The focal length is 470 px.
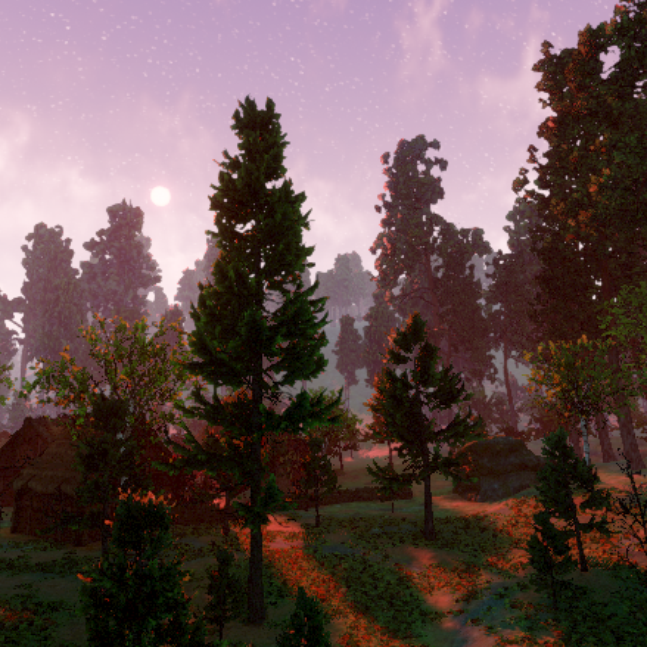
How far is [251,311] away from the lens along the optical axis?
765 inches

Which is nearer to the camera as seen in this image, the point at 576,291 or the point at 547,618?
the point at 547,618

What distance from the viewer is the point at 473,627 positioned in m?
19.3

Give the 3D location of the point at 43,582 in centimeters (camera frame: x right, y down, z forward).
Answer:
(-1357, 1246, 2272)

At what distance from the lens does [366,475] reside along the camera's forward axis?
55.8m

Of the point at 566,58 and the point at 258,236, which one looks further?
the point at 566,58

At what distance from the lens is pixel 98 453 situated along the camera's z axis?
23.4 metres

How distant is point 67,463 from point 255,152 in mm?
25069

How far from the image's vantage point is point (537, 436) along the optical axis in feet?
213

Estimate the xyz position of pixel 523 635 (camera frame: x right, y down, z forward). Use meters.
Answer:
(7.04, 11.00, 17.37)

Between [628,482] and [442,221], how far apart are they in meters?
50.9

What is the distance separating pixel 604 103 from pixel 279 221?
1574 inches

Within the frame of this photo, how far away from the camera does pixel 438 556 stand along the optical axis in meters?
27.8

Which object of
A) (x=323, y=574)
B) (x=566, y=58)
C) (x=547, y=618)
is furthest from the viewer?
(x=566, y=58)

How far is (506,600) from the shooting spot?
2033 centimetres

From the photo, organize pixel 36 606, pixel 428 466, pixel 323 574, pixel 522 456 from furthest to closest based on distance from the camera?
pixel 522 456 → pixel 428 466 → pixel 323 574 → pixel 36 606

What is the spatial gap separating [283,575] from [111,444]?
11.3 m

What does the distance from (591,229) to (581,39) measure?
15.1 m

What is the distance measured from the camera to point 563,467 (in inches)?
909

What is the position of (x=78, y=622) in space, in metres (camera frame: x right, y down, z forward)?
(-9.70, 11.76, 18.70)

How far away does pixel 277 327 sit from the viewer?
22.0 m

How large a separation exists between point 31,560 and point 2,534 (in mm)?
8933

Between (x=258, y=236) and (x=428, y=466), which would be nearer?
(x=258, y=236)
